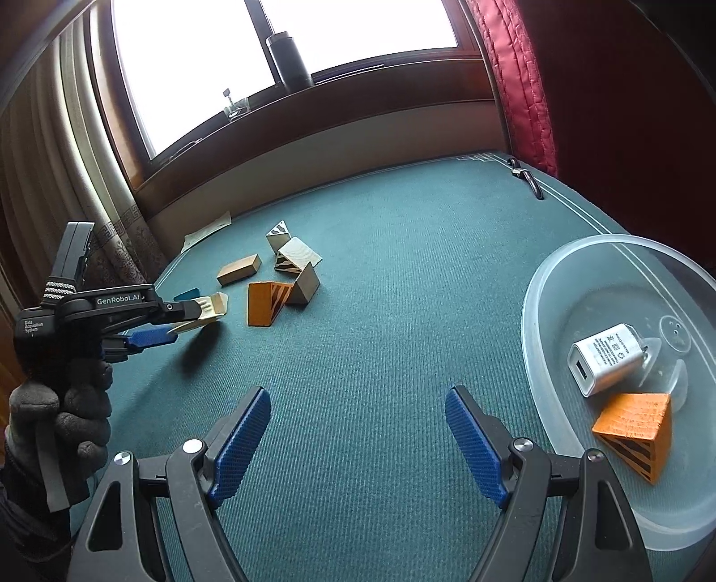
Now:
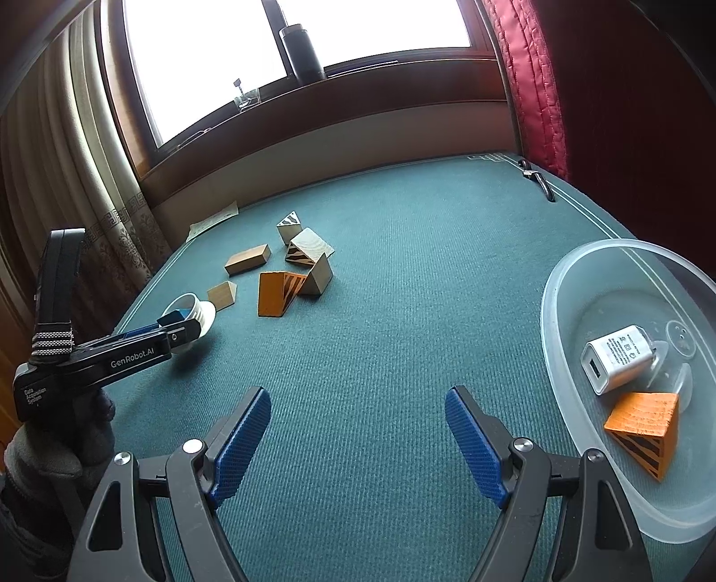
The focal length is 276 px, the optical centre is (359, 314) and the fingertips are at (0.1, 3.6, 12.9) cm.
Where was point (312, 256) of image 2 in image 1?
[299, 265]
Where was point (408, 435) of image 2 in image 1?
[389, 441]
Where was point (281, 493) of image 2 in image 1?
[268, 498]
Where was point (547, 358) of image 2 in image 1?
[526, 362]
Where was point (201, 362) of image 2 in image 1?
[193, 373]
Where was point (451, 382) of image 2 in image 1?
[433, 387]
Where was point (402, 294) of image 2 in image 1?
[386, 300]
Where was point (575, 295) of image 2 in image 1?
[561, 294]
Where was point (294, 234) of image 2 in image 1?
[282, 243]
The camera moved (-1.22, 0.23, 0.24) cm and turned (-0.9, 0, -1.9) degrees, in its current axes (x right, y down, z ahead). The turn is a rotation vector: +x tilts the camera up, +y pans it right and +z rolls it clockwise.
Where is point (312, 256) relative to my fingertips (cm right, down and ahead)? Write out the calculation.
Match in image 1: (299, 265)
Lens distortion: small
Corrected for the turn = (299, 265) rotated by (0.9, 0, 1.9) degrees = (301, 259)
Shift in x = 301 − 312 = -11 px
Pixels from centre = 301 − 359 = -58 px
Depth = (focal length × move right − pixels from centre × move ahead) / shift = (276 × (-1.22) − (-58) × 0.24) / (-11) = (-336.72 − (-13.92)) / (-11) = -322.8 / (-11) = 29.3 cm
Right of the camera ≈ -5.2 cm
Down from the camera ≈ -6.3 cm
Offset = (right, down, depth) − fingertips = (-5.2, -6.3, 29.3) − (0.1, 3.6, 12.9) = (-5.3, -9.9, 16.4) cm
If I closed now, would that point be between the fingertips? no
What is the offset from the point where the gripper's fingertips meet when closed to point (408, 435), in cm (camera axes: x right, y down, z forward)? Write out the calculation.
Match in image 1: (389, 441)
Lens distortion: too large to triangulate
Depth ≈ 13.6 cm
Right of the camera ≈ 2.6 cm
Down from the camera ≈ 6.5 cm
Offset = (right, down, depth) − fingertips = (2.6, 6.5, 13.6) − (0.1, 3.6, 12.9) = (2.5, 2.9, 0.7) cm
If I closed now, would that point be between the fingertips? no
